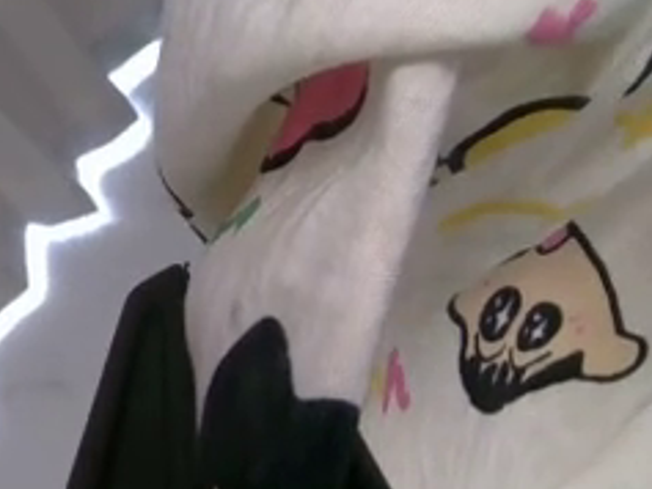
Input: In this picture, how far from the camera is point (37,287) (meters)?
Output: 1.374 m
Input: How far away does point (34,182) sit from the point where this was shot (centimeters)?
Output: 137.6 cm
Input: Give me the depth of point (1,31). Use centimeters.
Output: 125.5 cm
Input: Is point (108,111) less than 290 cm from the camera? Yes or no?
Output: yes
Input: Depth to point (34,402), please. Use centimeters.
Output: 127.8 cm
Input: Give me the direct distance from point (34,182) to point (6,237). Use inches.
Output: 3.9 in
